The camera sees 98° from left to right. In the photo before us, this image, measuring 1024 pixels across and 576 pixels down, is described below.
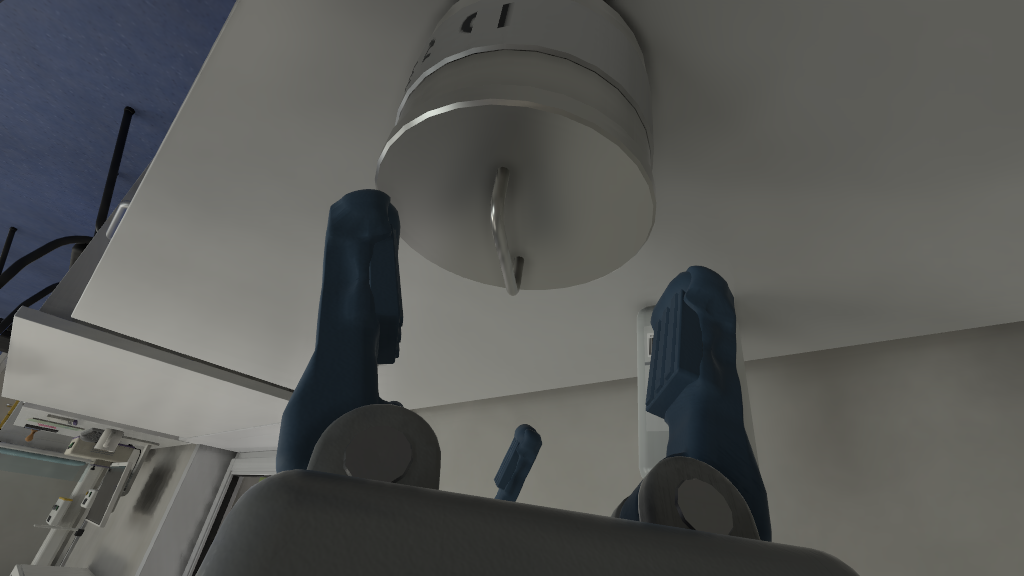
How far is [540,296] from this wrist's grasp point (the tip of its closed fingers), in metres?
0.387

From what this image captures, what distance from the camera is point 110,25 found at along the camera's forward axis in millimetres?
1122

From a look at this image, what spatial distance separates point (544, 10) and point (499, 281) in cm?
15.1

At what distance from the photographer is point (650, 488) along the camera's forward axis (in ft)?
0.228

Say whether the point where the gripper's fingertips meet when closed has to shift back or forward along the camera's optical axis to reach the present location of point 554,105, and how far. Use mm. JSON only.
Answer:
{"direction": "forward", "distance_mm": 50}

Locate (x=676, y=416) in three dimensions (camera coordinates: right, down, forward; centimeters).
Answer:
(3.5, 2.7, 9.5)

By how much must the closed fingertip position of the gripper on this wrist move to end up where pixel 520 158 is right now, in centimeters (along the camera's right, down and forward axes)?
(-0.3, -4.9, 7.2)

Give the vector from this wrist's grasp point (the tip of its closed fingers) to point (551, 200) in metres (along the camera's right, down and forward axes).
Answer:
(0.013, -0.035, 0.093)

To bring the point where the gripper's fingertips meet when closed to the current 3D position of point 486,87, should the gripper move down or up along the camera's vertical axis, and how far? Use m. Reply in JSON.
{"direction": "up", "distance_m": 0.072}

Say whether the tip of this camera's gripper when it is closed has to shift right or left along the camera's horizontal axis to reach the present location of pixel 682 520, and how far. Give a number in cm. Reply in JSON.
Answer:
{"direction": "right", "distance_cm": 1.9}

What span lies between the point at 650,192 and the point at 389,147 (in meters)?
0.120

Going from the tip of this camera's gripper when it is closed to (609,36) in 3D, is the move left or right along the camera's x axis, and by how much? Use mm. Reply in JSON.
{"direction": "right", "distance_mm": 40}

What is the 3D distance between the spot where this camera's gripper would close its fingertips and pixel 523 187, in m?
0.096

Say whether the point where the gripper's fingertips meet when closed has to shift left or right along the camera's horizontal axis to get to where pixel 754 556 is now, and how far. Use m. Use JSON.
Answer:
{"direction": "right", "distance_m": 0.021}

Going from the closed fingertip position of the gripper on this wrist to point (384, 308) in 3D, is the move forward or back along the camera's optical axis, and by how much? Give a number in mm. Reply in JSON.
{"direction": "back", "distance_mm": 38}

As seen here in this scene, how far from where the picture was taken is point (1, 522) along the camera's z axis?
10.498 feet

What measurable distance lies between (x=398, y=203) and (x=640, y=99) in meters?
0.131

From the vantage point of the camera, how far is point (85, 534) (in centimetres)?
310.2

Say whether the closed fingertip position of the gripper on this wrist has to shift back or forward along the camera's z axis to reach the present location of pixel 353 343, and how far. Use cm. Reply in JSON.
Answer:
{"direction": "back", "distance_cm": 4.4}

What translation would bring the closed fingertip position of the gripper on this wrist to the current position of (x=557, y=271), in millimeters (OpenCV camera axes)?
(21, -2, 146)
